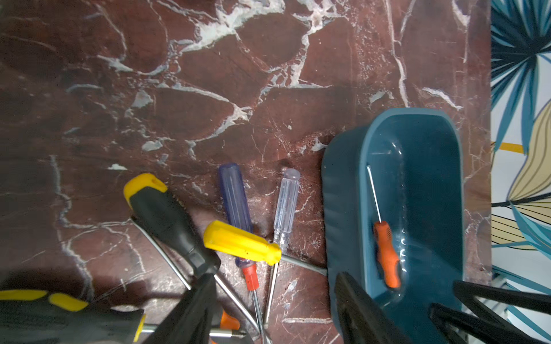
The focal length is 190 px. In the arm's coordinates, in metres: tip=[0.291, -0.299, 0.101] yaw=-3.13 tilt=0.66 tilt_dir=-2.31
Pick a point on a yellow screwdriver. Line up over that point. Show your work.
Yellow screwdriver: pixel (226, 239)
Spot straight below the gripper: (242, 245)
Gap right in the picture: about -0.012 m
Gap up in the picture: about 0.006 m
Picture right, in the arm's axes = (cos(yaw), sin(yaw)) = (cos(-3.13), sin(-3.13)) = (-1.000, -0.012)
Picture up, in the arm's axes = (-sin(yaw), cos(yaw)) = (0.012, -1.000)
Move = gap right * picture right + gap up * picture up = -0.012 * (-1.000, -0.012) + 0.006 * (0.012, -1.000) = (0.012, -0.006) m
Target = tip + move = (0.291, -0.299) + (0.012, -0.006) = (0.303, -0.305) m
Length of the move = sqrt(0.012^2 + (-0.006)^2) = 0.013 m
Lined up before moving (within 0.02 m)? 0.013 < 0.02, so yes
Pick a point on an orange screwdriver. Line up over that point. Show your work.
Orange screwdriver: pixel (387, 257)
Spot straight below the gripper: (242, 245)
Gap right in the picture: about 0.185 m
Gap up in the picture: about -0.049 m
Picture right, in the arm's axes = (cos(yaw), sin(yaw)) = (cos(-3.13), sin(-3.13)) = (-1.000, -0.012)
Picture up, in the arm's axes = (-sin(yaw), cos(yaw)) = (0.012, -1.000)
Move = gap right * picture right + gap up * picture up = 0.185 * (-1.000, -0.012) + (-0.049) * (0.012, -1.000) = (-0.186, 0.047) m
Target = tip + move = (0.291, -0.299) + (-0.186, 0.047) = (0.105, -0.252) m
Length of the move = sqrt((-0.186)^2 + 0.047^2) = 0.192 m
Lined up before moving (within 0.02 m)? 0.192 >= 0.02, so no
